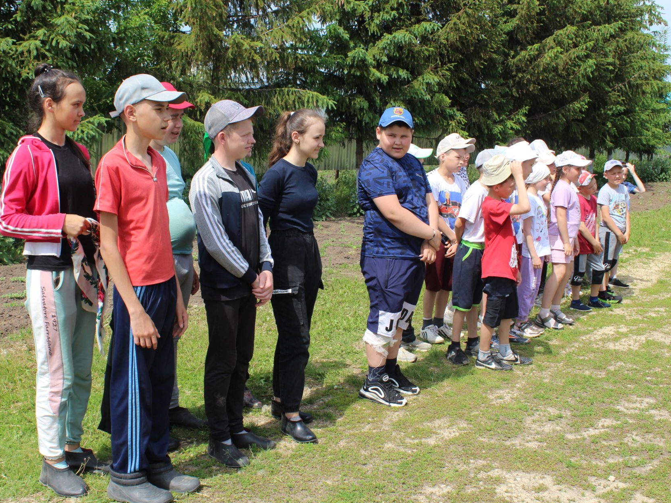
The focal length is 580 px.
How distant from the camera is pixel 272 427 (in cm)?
405

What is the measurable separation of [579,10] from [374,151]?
18061 millimetres

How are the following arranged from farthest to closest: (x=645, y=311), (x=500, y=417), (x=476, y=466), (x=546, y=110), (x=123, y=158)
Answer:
1. (x=546, y=110)
2. (x=645, y=311)
3. (x=500, y=417)
4. (x=476, y=466)
5. (x=123, y=158)

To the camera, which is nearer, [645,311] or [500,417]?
[500,417]

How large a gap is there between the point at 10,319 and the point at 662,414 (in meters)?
5.81

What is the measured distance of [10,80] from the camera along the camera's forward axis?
8.71 metres

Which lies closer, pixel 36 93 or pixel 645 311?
pixel 36 93

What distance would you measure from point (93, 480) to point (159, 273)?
4.12 feet

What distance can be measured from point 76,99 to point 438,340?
13.7ft

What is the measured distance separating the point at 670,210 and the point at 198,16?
13.7 m

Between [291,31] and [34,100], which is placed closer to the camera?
[34,100]

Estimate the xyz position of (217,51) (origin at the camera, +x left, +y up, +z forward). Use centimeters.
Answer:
(230, 389, 1121)

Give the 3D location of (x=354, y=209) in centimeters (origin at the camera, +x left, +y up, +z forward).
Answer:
(-46, 101, 1384)

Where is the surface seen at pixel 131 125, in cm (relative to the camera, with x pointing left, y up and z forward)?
(104, 65, 295)

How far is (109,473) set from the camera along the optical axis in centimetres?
325

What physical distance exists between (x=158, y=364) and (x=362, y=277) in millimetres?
5286

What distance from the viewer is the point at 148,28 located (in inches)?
493

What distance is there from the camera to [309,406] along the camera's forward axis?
4.40 metres

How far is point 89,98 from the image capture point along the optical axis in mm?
10502

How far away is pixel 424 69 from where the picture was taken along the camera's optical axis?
14.1 metres

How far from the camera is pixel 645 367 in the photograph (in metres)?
5.26

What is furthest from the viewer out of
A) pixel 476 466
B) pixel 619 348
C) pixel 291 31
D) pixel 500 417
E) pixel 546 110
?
pixel 546 110

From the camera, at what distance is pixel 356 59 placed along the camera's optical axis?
13.1 meters
